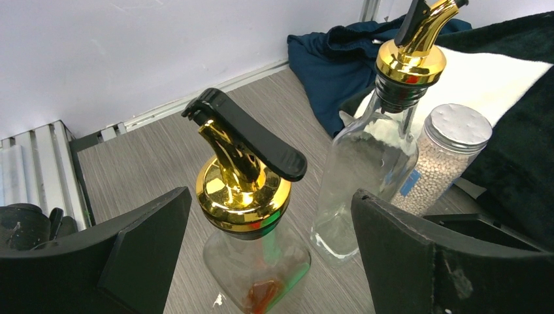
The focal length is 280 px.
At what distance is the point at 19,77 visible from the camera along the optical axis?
42.6 centimetres

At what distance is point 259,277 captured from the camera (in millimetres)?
144

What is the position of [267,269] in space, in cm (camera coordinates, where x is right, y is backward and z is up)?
(-0.3, -14.2, -5.5)

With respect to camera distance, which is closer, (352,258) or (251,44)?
(352,258)

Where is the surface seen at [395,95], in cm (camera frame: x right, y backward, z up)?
(6.8, -15.7, 3.6)

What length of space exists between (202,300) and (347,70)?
0.478m

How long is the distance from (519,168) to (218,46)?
51.8 cm

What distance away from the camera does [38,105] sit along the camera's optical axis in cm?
46.4

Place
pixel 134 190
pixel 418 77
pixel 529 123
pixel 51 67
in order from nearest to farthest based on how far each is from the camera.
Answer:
pixel 418 77 < pixel 529 123 < pixel 134 190 < pixel 51 67

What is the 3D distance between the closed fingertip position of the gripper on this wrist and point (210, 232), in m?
0.244

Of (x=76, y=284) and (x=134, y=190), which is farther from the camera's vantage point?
(x=134, y=190)

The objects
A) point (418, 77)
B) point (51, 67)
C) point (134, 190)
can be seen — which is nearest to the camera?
point (418, 77)

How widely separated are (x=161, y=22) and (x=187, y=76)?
117 millimetres

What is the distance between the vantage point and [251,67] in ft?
2.117

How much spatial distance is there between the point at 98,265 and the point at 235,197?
0.044 metres

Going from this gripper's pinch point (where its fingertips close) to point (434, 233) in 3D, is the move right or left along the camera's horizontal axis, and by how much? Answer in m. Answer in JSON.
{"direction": "right", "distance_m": 0.052}

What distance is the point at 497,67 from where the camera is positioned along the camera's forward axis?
30.7 cm

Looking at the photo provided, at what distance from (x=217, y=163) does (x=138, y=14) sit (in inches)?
18.40

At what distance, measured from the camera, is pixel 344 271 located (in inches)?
13.19

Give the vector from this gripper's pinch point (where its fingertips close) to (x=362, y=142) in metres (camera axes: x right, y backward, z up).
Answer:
(0.064, -0.044, 0.030)

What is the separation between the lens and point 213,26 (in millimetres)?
534

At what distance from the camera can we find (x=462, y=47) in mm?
345

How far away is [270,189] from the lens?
10.1 centimetres

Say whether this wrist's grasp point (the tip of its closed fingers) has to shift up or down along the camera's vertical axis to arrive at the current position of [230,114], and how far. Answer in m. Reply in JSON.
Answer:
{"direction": "up", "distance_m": 0.031}

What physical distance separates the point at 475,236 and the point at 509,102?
0.148 m

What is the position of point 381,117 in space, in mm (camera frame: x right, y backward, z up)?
(68, -177, 27)

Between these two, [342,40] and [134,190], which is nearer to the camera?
[134,190]
